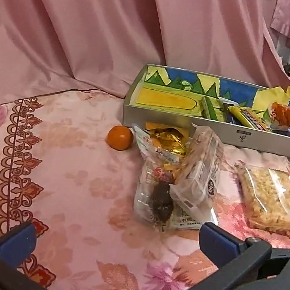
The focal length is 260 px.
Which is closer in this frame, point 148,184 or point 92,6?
point 148,184

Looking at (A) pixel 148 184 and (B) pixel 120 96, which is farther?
(B) pixel 120 96

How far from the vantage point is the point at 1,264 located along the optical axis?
0.067 metres

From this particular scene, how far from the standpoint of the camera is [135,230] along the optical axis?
0.229 meters

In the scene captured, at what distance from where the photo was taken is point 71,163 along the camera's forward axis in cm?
29.3

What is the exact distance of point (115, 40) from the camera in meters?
0.536

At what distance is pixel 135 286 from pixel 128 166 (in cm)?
15.3

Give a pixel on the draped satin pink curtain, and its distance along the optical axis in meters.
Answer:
[20,13], 0.440 meters

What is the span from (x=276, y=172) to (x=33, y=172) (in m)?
0.309

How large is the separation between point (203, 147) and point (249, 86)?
36.2cm

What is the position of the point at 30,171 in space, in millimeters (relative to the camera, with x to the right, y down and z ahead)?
(-130, 29, 269)

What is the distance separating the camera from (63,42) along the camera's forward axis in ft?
1.543

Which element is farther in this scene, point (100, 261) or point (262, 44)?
point (262, 44)

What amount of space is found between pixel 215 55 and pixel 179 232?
0.483 m

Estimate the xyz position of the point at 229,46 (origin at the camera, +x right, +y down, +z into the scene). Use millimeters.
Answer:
(211, -243, 570)

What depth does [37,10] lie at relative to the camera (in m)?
0.429

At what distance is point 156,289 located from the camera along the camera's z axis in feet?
0.590

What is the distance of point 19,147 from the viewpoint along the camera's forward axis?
303mm
